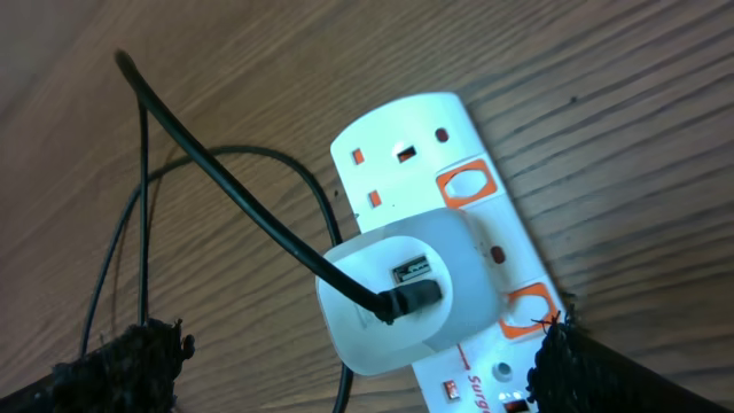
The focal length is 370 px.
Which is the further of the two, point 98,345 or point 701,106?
point 98,345

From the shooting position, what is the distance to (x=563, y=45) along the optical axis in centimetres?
16.2

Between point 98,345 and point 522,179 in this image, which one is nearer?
point 522,179

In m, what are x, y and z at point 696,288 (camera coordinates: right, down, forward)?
(0.123, 0.031, 0.136)

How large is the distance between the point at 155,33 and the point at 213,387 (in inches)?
10.91

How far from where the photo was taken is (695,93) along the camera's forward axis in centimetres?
14.0

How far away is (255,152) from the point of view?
240mm

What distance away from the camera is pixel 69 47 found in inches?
14.56

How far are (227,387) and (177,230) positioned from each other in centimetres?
11.6

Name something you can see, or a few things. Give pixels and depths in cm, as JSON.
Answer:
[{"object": "red-edged switch", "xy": [530, 312], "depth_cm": 14.1}, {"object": "charger", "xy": [465, 270], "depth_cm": 11.9}]

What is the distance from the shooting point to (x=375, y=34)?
0.676 ft

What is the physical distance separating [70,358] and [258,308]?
23.4 centimetres

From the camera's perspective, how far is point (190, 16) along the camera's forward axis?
0.926 ft

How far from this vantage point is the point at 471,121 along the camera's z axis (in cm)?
16.4

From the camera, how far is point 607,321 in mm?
148

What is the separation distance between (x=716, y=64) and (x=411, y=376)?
181 millimetres

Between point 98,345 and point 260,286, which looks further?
point 98,345

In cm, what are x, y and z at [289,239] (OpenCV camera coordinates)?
(-1.9, 0.9, 9.5)
